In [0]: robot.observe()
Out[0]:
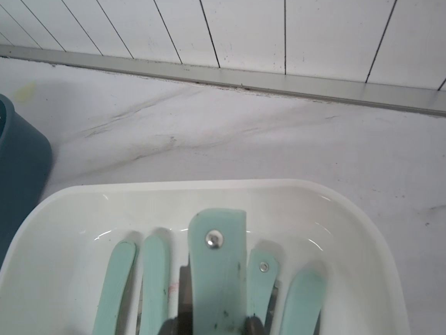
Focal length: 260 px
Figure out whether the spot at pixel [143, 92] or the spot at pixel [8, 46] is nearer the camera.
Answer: spot at pixel [143, 92]
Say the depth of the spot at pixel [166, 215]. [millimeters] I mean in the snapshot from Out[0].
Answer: 206
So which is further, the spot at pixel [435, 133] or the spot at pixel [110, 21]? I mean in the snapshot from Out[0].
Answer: spot at pixel [110, 21]
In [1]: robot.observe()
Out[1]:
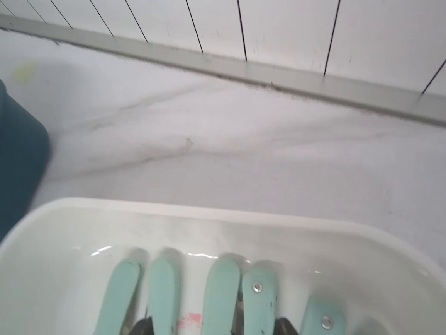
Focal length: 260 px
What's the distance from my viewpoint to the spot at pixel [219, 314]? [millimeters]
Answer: 159
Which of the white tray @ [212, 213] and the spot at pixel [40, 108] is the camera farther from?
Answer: spot at pixel [40, 108]
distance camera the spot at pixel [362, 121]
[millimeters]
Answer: 210
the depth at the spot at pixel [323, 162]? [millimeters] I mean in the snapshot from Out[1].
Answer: 200
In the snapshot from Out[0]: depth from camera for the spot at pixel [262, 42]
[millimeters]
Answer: 266
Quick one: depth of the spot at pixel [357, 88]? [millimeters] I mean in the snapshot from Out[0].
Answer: 264
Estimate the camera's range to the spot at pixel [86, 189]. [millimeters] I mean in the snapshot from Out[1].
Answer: 231
